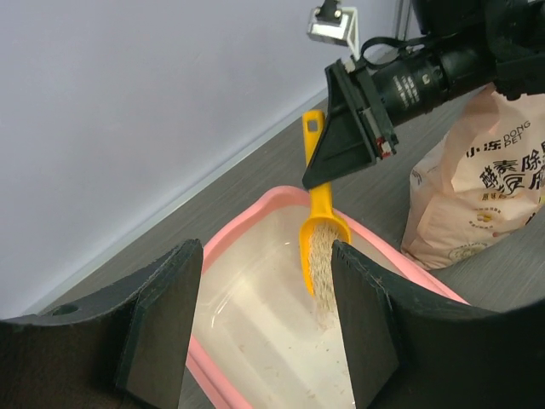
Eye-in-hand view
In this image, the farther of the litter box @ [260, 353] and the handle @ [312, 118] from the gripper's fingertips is the litter box.
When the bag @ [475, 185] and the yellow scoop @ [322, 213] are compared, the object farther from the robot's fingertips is the bag.
